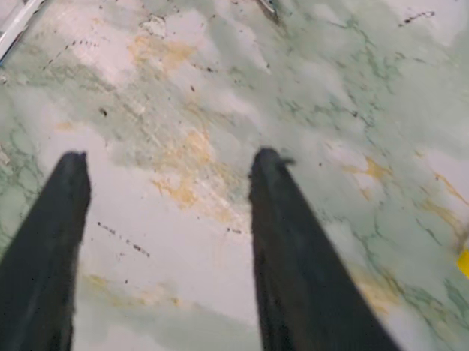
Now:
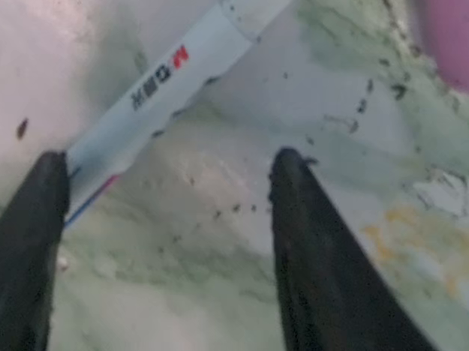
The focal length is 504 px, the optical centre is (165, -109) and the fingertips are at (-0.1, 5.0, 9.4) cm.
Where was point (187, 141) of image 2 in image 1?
[51, 13]
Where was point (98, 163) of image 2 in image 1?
[15, 27]
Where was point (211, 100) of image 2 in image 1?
out of view
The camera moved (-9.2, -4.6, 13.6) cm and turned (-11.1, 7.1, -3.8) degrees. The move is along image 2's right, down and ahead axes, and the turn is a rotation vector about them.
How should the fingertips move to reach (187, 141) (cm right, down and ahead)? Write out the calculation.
Same point in image 1: (51, 13)
Lens distortion: small
With the camera's turn undone = (51, 13) rotated by (11.1, -7.1, 3.8) degrees = (-18, -94)
Parallax in y = -94 - 141 = -235 px
Pixels from centre = -94 - (-109) = 15 px
Depth = (focal length * move down - pixels from centre * move ahead) / parallax = (504 * (-4.6) - 15 * 13.6) / (-235) = (-2318.4 - 204) / (-235) = -2522.4 / (-235) = 10.7 cm
Right of the camera: about 0.5 cm
Down from the camera: about 5.0 cm
Offset = (right, down, depth) - fingertips = (0.5, 5.0, 10.7) - (-0.1, 5.0, 9.4) = (0.6, 0.0, 1.3) cm
Between the fingers? maybe
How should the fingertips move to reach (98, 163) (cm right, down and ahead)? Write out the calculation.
Same point in image 1: (15, 27)
Lens distortion: small
With the camera's turn undone = (15, 27) rotated by (11.1, -7.1, 3.8) degrees = (-56, -82)
Parallax in y = -82 - 163 = -245 px
Pixels from centre = -82 - (-109) = 27 px
Depth = (focal length * move down - pixels from centre * move ahead) / parallax = (504 * (-4.6) - 27 * 13.6) / (-245) = (-2318.4 - 367.2) / (-245) = -2685.6 / (-245) = 11.0 cm
Right of the camera: about -1.5 cm
Down from the camera: about 5.6 cm
Offset = (right, down, depth) - fingertips = (-1.5, 5.6, 11.0) - (-0.1, 5.0, 9.4) = (-1.4, 0.6, 1.6) cm
Between the fingers? maybe
